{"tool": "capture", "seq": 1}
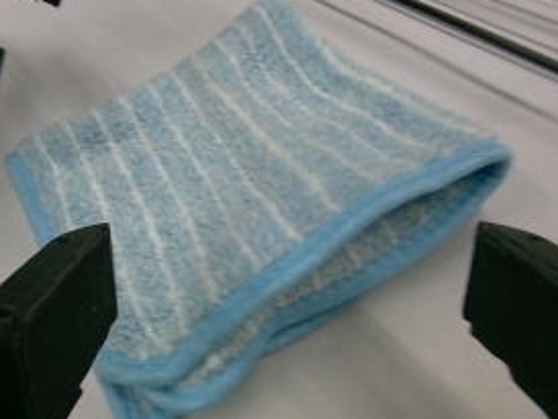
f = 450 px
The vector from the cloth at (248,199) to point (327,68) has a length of three inches.
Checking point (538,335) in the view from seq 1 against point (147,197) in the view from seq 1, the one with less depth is point (538,335) in the view from seq 1.
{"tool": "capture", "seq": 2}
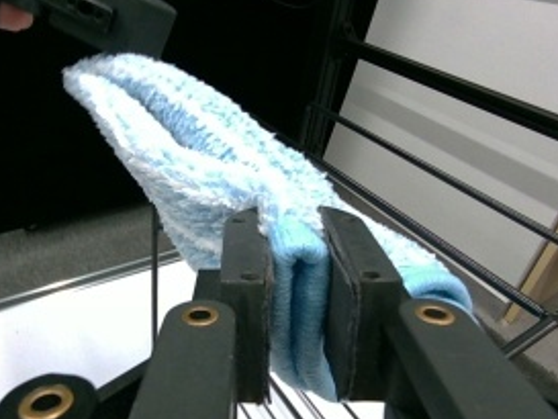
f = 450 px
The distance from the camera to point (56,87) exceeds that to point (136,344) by thirty inches.
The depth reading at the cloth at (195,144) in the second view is five inches.
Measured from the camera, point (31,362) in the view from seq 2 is fifteen inches away.
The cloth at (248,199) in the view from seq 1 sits six inches from the camera.
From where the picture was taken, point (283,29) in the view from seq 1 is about eight inches away.
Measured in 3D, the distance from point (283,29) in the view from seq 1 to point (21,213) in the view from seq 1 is six inches.
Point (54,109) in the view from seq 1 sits nine inches from the camera.
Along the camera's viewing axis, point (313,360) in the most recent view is four inches out.
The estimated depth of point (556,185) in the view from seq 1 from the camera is seven inches.
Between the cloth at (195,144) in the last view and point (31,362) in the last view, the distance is fourteen inches.
